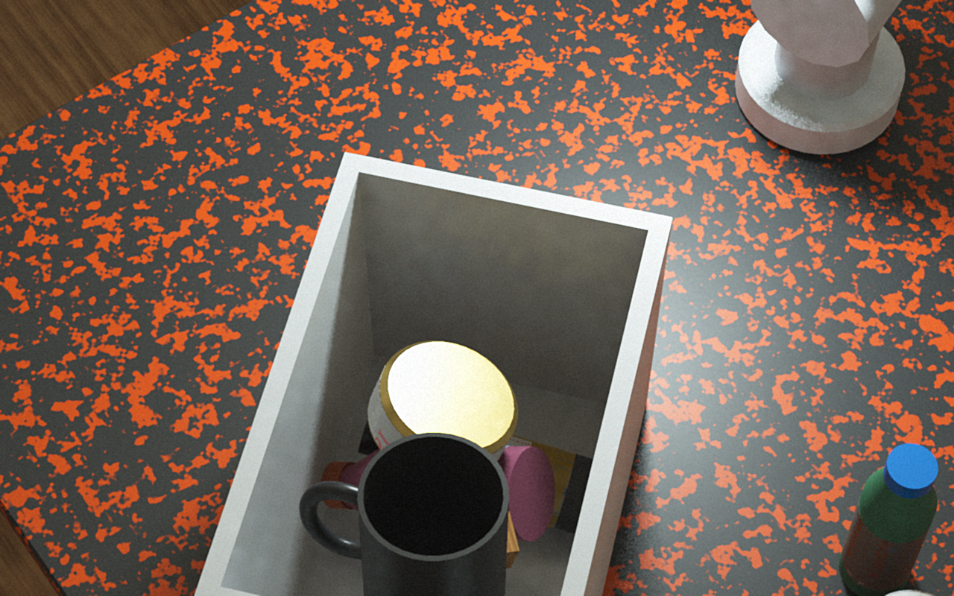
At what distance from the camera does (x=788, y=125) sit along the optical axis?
4.976 feet

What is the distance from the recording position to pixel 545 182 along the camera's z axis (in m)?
1.53

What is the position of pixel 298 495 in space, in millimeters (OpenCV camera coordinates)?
(-108, 120, 1285)

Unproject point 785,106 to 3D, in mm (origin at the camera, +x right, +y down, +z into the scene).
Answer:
(222, -138, 1519)

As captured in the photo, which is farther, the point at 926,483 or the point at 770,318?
the point at 770,318

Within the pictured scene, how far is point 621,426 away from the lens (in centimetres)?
117.3

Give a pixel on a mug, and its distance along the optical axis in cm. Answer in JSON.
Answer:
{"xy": [424, 518], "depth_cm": 121.3}

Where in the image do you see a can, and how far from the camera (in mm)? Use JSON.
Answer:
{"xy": [443, 397], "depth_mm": 1237}

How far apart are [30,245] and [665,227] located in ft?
1.63

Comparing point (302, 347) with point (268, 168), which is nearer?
point (302, 347)

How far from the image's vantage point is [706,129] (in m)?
1.55

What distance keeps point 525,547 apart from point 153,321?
0.31m

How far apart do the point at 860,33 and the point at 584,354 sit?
285mm

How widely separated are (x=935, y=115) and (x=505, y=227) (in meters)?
0.44

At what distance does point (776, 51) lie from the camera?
1529 mm

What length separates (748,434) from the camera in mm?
1418

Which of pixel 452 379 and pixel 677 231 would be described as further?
pixel 677 231

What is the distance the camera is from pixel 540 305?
1342mm

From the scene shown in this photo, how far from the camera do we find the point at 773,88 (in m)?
1.53
